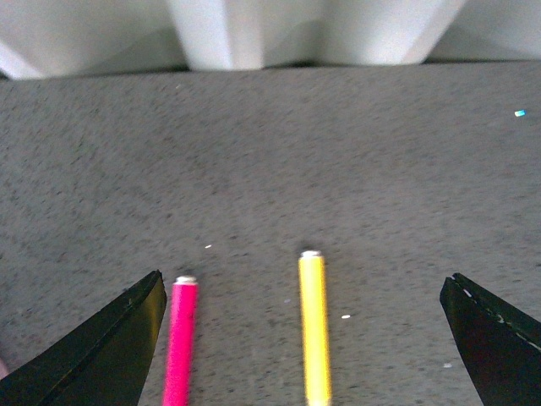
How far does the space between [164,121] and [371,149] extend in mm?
166

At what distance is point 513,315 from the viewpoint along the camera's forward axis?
0.077m

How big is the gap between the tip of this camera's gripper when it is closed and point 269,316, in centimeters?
14.1

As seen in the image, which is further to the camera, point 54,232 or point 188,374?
point 54,232

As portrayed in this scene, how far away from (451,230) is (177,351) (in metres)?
0.211

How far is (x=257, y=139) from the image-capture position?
10.44 inches

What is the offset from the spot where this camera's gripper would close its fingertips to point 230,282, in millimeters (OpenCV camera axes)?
(-36, 31, 136)

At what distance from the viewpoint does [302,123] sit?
27.0 centimetres

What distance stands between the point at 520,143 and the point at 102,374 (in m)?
0.321

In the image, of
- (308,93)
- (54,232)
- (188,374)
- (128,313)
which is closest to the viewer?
(128,313)

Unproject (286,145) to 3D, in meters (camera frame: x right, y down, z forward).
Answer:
(0.012, -0.049, 0.264)

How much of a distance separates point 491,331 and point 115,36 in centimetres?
33.8

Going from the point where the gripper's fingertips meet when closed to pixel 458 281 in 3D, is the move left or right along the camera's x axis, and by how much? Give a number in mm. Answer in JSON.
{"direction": "right", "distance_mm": 44}

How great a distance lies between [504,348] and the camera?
75mm

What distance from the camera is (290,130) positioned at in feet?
0.879

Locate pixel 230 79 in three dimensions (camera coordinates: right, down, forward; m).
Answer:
(-0.033, -0.106, 0.278)

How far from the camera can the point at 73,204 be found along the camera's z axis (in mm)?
249

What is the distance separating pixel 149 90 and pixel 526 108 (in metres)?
0.312

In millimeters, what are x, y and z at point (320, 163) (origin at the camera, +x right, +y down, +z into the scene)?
(39, -34, 261)

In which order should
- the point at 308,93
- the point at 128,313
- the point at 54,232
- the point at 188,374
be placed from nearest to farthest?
the point at 128,313 → the point at 188,374 → the point at 54,232 → the point at 308,93

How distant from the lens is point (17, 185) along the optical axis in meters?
0.252

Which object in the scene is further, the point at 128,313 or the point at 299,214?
the point at 299,214

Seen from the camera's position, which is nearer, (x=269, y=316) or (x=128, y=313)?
(x=128, y=313)

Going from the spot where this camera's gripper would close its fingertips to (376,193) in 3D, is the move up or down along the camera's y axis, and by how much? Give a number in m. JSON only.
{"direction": "up", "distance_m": 0.033}

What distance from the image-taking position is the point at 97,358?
2.72 inches

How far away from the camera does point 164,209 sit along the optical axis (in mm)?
249

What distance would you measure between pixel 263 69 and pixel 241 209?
123mm
